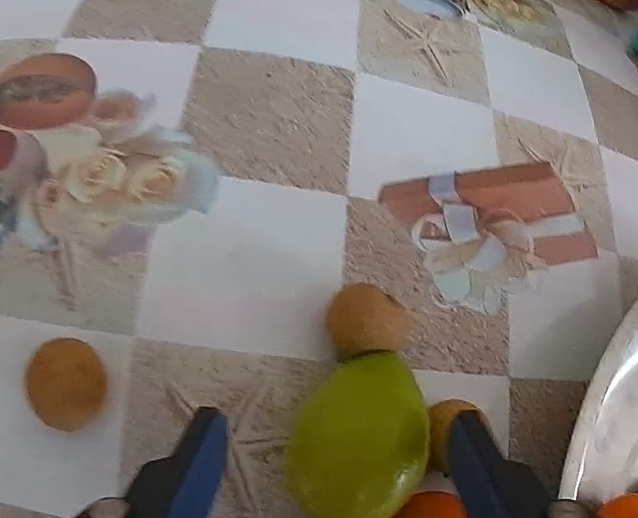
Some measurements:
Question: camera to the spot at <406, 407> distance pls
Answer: 12.4 centimeters, roughly.

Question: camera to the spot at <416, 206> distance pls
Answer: 18.2 centimeters, roughly.

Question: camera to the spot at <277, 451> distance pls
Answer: 14.2 centimeters, roughly.

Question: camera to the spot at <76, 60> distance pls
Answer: 17.6 centimeters, roughly.

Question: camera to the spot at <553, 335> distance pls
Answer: 17.6 centimeters, roughly.

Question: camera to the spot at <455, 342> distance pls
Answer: 16.7 centimeters, roughly.

